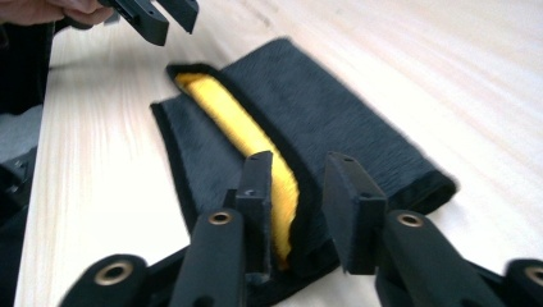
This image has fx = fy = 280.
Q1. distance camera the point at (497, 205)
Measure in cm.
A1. 15.6 cm

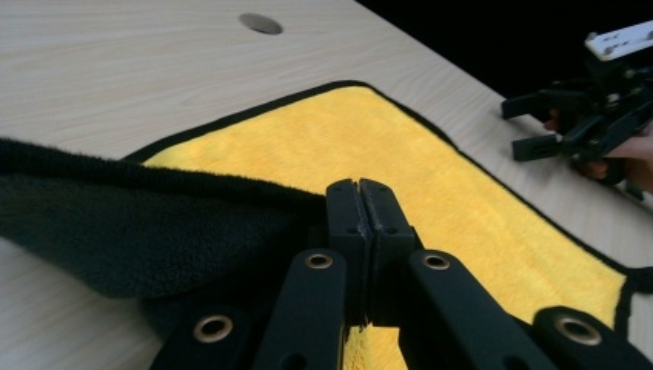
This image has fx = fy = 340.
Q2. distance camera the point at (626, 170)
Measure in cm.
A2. 36.9 cm

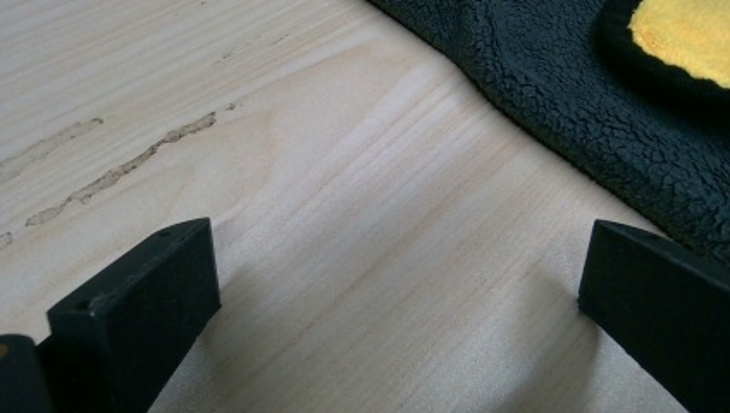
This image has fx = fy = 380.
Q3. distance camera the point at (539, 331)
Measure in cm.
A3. 9.4 cm

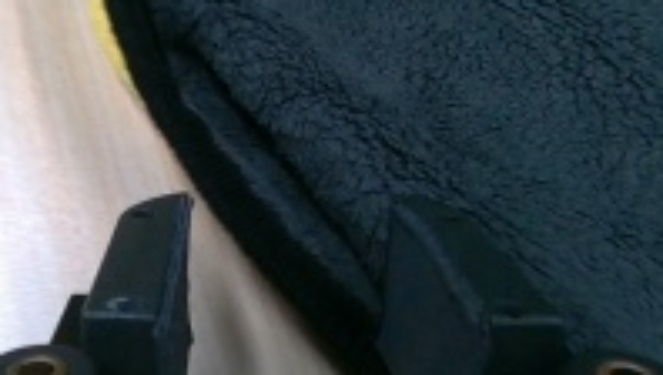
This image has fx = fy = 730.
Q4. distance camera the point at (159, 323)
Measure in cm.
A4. 6.7 cm

